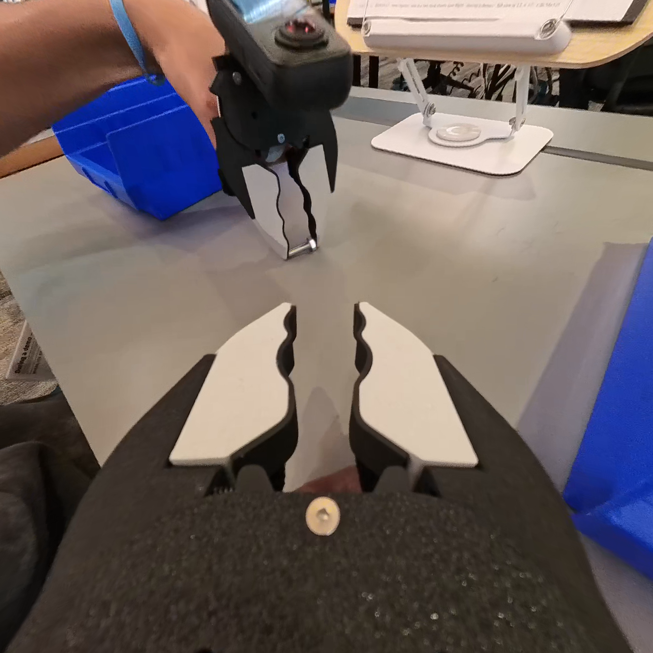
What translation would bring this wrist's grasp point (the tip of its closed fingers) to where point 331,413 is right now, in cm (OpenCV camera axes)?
(0.4, 6.8, 4.0)

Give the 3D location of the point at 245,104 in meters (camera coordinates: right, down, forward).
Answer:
(-0.056, -0.151, 0.187)

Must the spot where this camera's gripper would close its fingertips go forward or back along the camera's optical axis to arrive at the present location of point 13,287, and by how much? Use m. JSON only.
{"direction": "forward", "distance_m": 0.160}

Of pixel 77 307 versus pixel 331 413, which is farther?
pixel 77 307

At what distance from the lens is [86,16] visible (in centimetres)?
20.1

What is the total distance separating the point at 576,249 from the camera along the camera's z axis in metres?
0.26

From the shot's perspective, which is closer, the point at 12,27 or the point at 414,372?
the point at 414,372

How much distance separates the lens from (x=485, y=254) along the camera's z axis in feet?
0.86

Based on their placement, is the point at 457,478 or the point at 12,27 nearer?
the point at 457,478

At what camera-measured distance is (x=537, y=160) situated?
1.186ft

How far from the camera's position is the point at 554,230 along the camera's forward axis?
0.898 feet

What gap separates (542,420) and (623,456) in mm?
49

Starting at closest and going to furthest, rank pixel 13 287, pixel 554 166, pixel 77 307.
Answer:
pixel 77 307 → pixel 13 287 → pixel 554 166

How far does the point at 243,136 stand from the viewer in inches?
7.72

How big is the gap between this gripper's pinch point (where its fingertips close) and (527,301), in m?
0.18

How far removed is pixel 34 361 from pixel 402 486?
32.52 inches

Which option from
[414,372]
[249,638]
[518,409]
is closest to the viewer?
[249,638]

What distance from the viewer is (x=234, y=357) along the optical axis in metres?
0.09

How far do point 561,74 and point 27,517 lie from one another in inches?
92.02

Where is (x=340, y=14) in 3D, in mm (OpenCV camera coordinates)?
(18, -399, 350)

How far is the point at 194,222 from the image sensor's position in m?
0.35

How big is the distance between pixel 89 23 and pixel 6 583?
37.6 cm

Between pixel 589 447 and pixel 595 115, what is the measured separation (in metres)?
0.55

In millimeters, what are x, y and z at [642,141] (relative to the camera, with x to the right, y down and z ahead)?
(417, -244, 362)

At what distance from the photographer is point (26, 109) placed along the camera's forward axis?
0.22 m

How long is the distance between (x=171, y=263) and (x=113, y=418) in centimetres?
17.3

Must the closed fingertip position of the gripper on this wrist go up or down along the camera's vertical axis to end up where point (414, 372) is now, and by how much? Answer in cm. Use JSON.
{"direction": "down", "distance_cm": 2.4}
